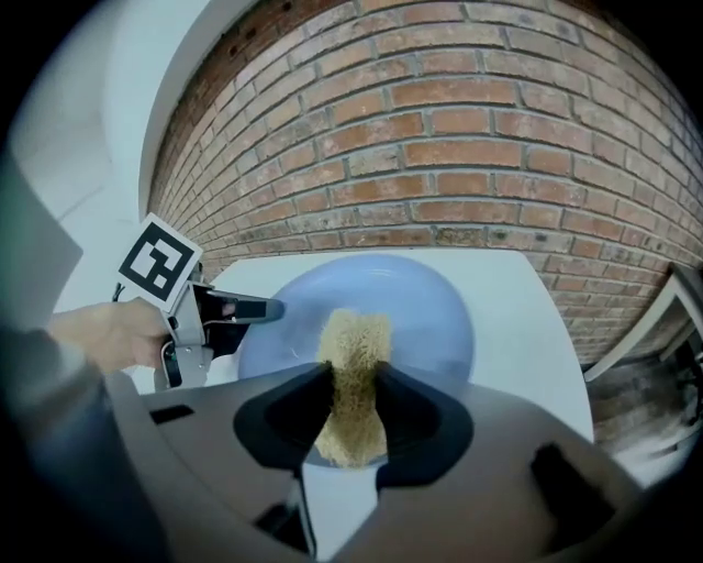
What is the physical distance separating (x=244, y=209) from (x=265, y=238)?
135 mm

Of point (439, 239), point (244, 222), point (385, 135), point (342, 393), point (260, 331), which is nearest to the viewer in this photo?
point (342, 393)

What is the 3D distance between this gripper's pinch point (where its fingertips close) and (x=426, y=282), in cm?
14.4

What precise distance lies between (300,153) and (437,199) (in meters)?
0.341

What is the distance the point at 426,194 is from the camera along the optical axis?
0.311 metres

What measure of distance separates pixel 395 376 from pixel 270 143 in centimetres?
54.6

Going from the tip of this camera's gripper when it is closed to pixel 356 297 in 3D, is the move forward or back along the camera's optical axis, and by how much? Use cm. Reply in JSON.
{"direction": "forward", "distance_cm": 12.8}

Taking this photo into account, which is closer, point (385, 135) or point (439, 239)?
point (385, 135)

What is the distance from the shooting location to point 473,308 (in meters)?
0.180

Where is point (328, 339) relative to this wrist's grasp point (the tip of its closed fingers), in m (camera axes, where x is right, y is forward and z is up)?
(-0.010, 0.002, 0.014)

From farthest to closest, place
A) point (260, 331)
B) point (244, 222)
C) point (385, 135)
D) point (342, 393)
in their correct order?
point (244, 222)
point (385, 135)
point (260, 331)
point (342, 393)

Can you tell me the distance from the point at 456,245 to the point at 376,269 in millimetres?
249

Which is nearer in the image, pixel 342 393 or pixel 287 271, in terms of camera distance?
pixel 342 393

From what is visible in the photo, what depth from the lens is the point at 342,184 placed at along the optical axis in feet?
1.187

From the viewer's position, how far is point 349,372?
0.099 m

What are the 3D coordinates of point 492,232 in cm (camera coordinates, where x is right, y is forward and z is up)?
(31.2, 30.1, 10.9)

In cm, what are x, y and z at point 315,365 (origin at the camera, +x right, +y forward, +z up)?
(-2.3, 9.6, -5.3)

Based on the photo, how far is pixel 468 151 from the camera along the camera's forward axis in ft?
0.740

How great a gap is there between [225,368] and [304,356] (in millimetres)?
149

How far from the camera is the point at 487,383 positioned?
0.120 m

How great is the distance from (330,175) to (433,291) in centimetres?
34.9

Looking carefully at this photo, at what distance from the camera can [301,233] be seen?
1.668 feet

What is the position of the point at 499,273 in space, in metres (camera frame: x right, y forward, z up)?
(0.220, 0.203, 0.012)

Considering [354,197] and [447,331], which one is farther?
[354,197]

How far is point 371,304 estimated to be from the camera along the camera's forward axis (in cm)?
22.1

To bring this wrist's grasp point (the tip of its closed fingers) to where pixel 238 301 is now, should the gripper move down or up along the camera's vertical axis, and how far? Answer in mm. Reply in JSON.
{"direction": "up", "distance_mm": 31}

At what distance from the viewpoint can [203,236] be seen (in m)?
0.789
